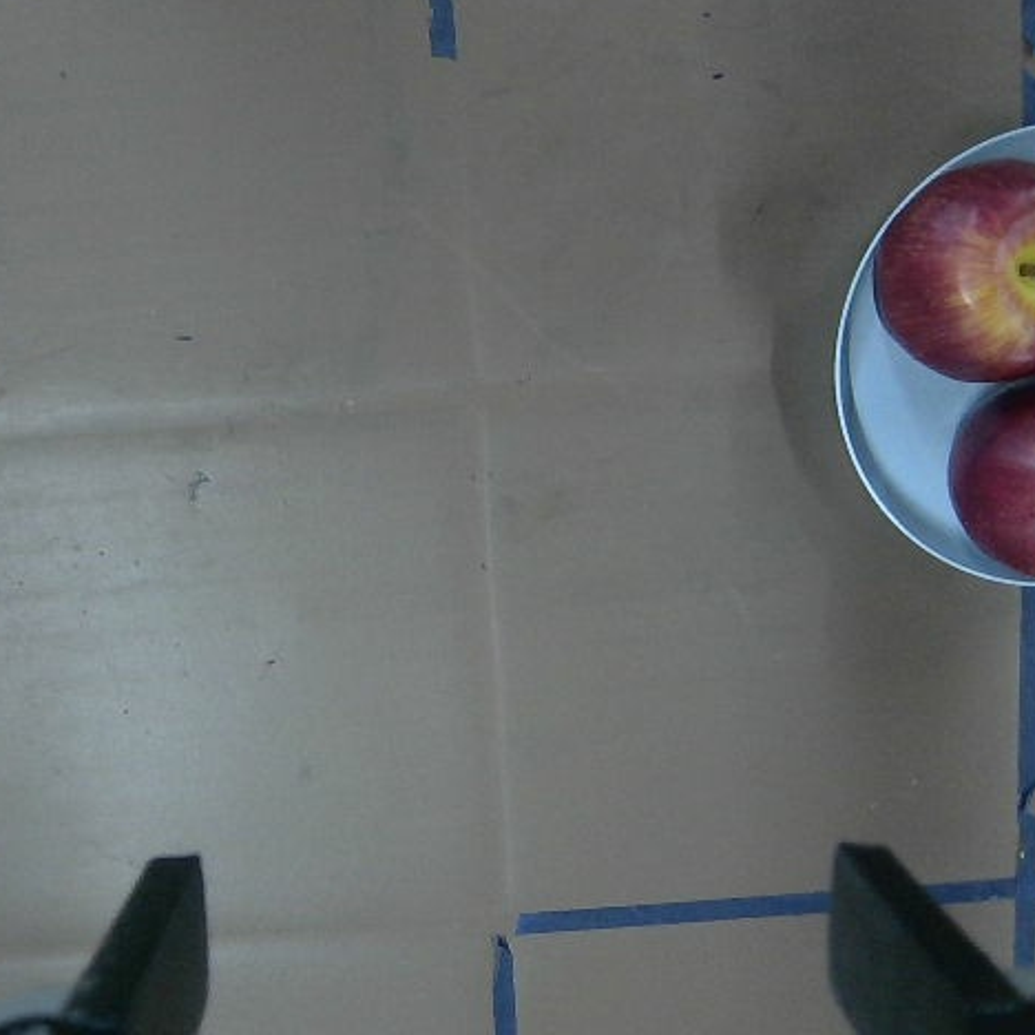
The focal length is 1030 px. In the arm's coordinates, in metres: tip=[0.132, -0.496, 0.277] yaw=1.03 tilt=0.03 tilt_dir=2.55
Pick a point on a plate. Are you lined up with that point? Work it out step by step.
Plate: pixel (901, 410)
Where the gripper would land: (465, 590)
Gap right in the picture: about 0.180 m
Gap up in the picture: about 0.072 m
Picture right, in the arm's axes = (cos(yaw), sin(yaw)) = (cos(1.03), sin(1.03)) = (0.515, 0.857)
Picture up, in the arm's axes = (-sin(yaw), cos(yaw)) = (-0.857, 0.515)
Move = gap right * picture right + gap up * picture up = 0.180 * (0.515, 0.857) + 0.072 * (-0.857, 0.515) = (0.031, 0.191) m
Target = tip + move = (0.132, -0.496) + (0.031, 0.191) = (0.163, -0.305) m
Distance to move = sqrt(0.031^2 + 0.191^2) = 0.193 m
Lined up (within 0.02 m)? 0.193 >= 0.02, so no
